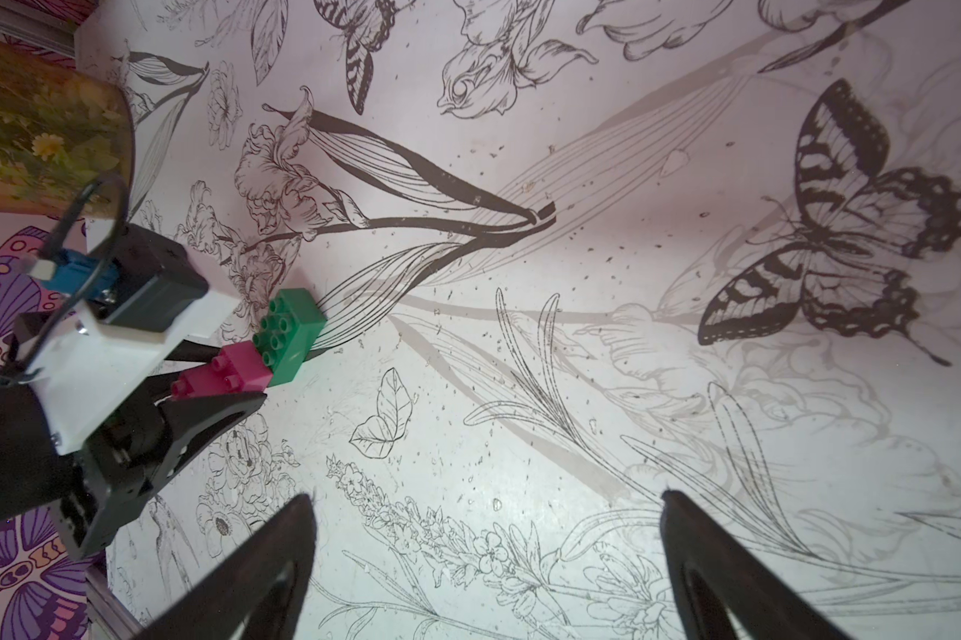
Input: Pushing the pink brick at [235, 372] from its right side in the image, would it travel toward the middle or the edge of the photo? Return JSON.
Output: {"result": "the edge"}
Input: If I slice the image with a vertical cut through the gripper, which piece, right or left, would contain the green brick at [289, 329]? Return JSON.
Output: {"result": "left"}
